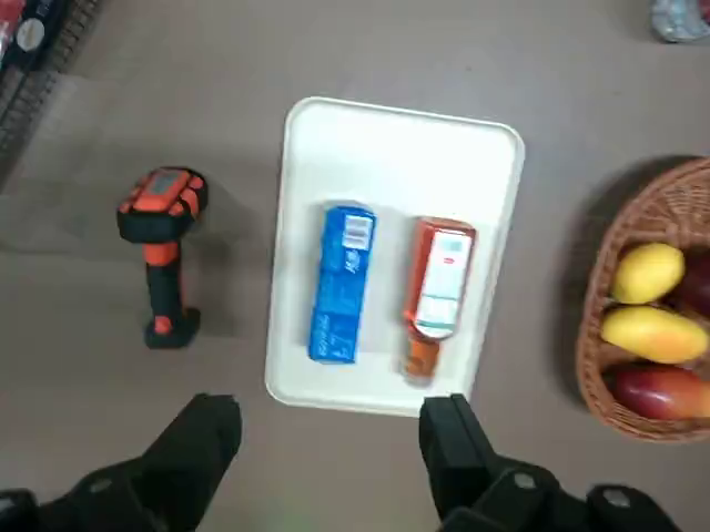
**Question:** Camera distance of pixel 43,289? Round it. Answer in a sentence.
**Answer:** It's roughly 52 cm from the lens.

**Question:** Camera distance of pixel 670,195? Round it. Answer in a sentence.
**Answer:** It's roughly 49 cm from the lens.

**Question:** Camera distance of pixel 191,336? Round it. Answer in a sentence.
**Answer:** It's roughly 47 cm from the lens.

**Question:** Camera distance of pixel 330,58? Round it. Answer in a sentence.
**Answer:** It's roughly 45 cm from the lens.

**Question:** Camera distance of pixel 381,360? Round it. Answer in a sentence.
**Answer:** It's roughly 55 cm from the lens.

